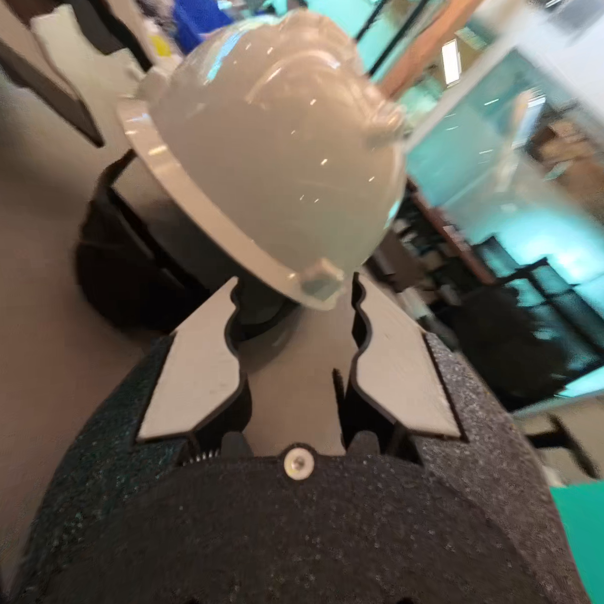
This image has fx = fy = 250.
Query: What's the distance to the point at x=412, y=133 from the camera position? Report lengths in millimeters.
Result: 3495 mm.
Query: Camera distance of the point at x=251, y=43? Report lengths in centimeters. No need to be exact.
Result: 12 cm.
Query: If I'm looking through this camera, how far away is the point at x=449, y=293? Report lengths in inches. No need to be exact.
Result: 34 in.
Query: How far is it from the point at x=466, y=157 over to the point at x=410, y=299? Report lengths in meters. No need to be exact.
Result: 3.70 m.
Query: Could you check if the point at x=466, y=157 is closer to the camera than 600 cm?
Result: Yep.
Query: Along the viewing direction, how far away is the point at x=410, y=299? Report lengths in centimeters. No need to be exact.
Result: 63 cm.
